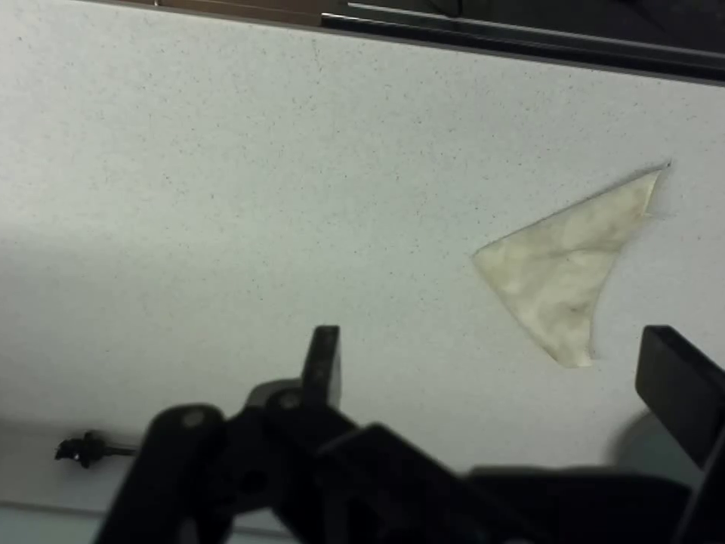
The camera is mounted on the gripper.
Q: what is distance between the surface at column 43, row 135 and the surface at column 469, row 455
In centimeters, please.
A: 68.5 cm.
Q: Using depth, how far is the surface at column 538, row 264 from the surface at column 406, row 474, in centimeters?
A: 57.4 cm.
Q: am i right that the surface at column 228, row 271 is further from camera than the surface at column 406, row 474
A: Yep.
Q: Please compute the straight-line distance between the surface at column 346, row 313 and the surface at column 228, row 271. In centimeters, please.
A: 15.2 cm.
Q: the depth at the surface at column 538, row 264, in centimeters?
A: 62.5 cm.
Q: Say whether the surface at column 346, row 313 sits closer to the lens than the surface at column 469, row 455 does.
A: Yep.
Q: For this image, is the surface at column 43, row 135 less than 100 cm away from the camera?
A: Yep.
